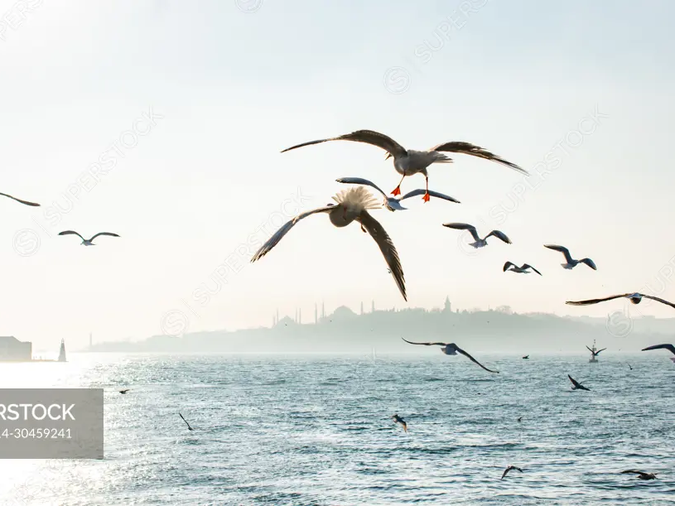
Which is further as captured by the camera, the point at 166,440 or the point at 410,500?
the point at 166,440

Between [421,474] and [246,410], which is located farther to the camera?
[246,410]

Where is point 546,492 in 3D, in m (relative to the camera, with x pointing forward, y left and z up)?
(37.87, -10.41, -11.96)

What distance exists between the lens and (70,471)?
147 ft

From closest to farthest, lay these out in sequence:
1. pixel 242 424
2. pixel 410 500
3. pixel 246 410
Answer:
pixel 410 500, pixel 242 424, pixel 246 410

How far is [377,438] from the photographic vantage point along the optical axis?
56.7m

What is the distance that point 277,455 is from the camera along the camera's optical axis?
158 ft

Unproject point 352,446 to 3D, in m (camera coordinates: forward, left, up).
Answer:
(52.51, -1.03, -13.55)

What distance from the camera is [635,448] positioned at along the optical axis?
52.4 metres

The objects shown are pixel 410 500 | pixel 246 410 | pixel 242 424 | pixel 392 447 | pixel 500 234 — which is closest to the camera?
pixel 500 234

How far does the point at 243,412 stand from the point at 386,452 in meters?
27.3

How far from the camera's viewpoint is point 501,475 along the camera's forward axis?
41.7 meters

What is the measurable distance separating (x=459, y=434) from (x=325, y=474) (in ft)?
65.2

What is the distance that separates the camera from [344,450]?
167ft

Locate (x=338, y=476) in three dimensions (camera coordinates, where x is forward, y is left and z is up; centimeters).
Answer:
(4172, -4, -1243)

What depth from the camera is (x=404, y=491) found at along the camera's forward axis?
38432mm

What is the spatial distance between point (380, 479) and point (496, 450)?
13159 millimetres

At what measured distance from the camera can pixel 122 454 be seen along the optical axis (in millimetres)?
50066

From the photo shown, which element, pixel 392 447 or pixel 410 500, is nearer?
pixel 410 500

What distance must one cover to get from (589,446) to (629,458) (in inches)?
157

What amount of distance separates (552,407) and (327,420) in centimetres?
2660

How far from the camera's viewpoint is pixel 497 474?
42.4m

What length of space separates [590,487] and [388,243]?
113 feet
